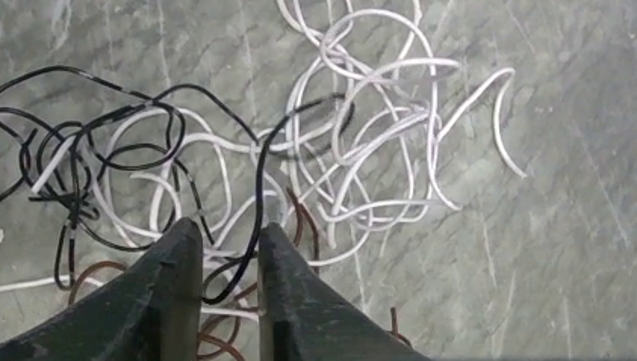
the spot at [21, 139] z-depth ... 0.20 metres
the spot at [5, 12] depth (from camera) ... 0.20 metres
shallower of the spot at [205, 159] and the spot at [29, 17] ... The spot at [29, 17]
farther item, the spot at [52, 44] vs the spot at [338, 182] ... The spot at [338, 182]
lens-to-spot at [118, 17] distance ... 0.22 metres
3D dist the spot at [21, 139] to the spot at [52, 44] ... 0.03 metres
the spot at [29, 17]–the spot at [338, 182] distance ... 0.13 metres
